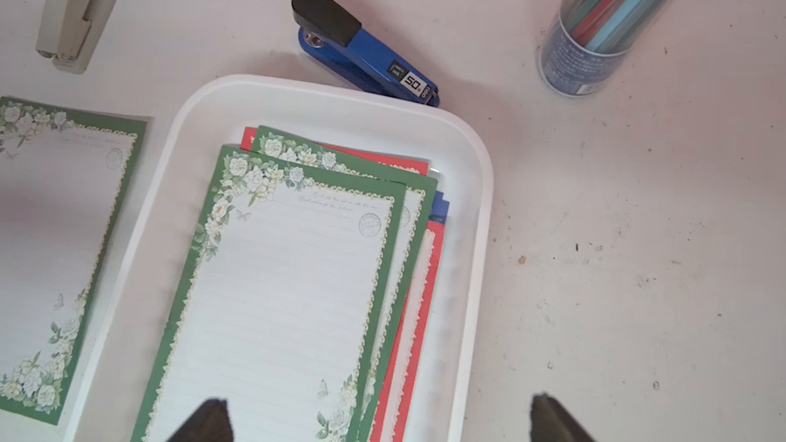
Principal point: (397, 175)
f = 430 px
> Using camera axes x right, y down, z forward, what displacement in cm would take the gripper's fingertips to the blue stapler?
-2.6, -14.7, 28.2
